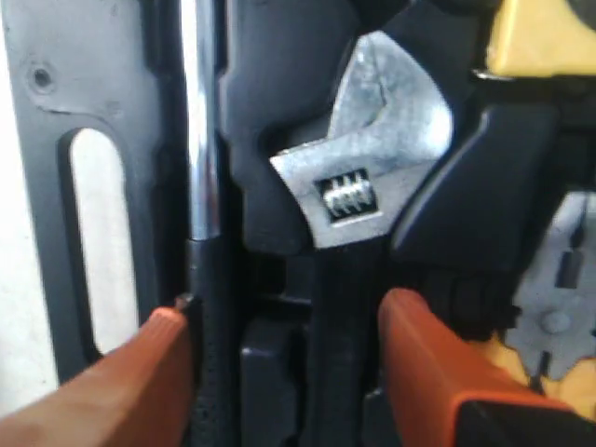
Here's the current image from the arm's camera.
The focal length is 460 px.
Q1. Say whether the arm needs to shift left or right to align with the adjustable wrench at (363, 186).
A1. right

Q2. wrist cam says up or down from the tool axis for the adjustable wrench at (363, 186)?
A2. up

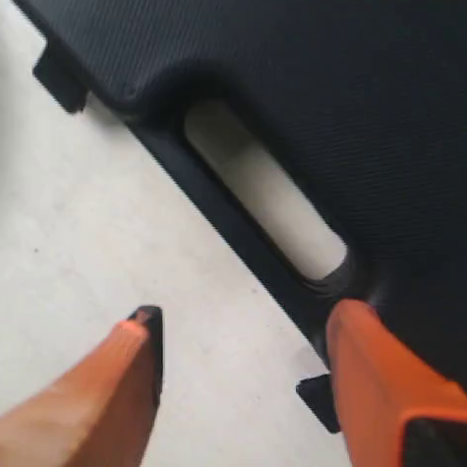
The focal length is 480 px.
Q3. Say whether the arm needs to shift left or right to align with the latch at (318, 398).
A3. right

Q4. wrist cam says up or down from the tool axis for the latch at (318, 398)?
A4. down

